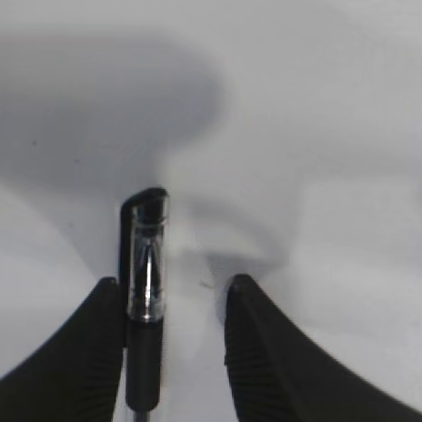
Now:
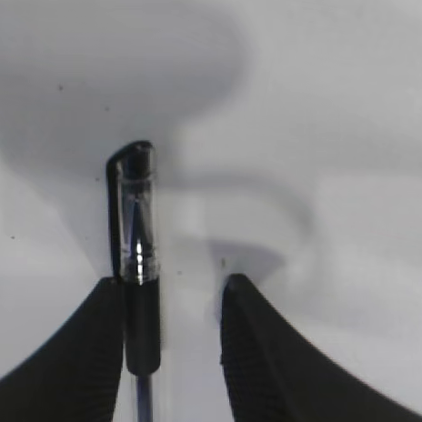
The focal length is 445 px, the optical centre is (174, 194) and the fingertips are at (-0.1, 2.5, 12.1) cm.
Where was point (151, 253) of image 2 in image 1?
[158, 294]
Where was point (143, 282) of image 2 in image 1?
[148, 321]
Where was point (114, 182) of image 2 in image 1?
[128, 224]
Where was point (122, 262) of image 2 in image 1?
[130, 300]
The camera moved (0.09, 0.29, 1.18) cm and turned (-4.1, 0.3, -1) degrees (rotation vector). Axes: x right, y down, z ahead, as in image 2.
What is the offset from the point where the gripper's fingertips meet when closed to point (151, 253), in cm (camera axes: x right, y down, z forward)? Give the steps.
In image 1: (158, 294)
Lens distortion: small
With the camera's turn undone = (158, 294) rotated by (4.1, -0.3, 1) degrees = (154, 261)
Shift in y = 261 - 253 = 8 px, too small to triangulate
Depth by eye ≈ 11.0 cm
Right of the camera = (x - centre x) × depth / focal length = (151 - 174) × 11.0 / 445 = -0.6 cm
Down from the camera = (y - centre y) × depth / focal length = (253 - 194) × 11.0 / 445 = 1.5 cm
From the fingertips = (right, down, depth) - fingertips = (-0.6, 1.5, 11.0) - (-0.1, 2.5, 12.1) = (-0.5, -1.0, -1.1) cm
Between the fingers? maybe
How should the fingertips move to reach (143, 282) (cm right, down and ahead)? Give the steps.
In image 1: (148, 321)
Lens distortion: small
With the camera's turn undone = (148, 321) rotated by (4.1, -0.3, 1) degrees = (144, 287)
Shift in y = 287 - 282 = 5 px, too small to triangulate
Depth by eye ≈ 11.2 cm
Right of the camera = (x - centre x) × depth / focal length = (143 - 174) × 11.2 / 445 = -0.8 cm
Down from the camera = (y - centre y) × depth / focal length = (282 - 194) × 11.2 / 445 = 2.2 cm
From the fingertips = (right, down, depth) - fingertips = (-0.8, 2.2, 11.2) - (-0.1, 2.5, 12.1) = (-0.7, -0.3, -0.9) cm
Between the fingers? yes
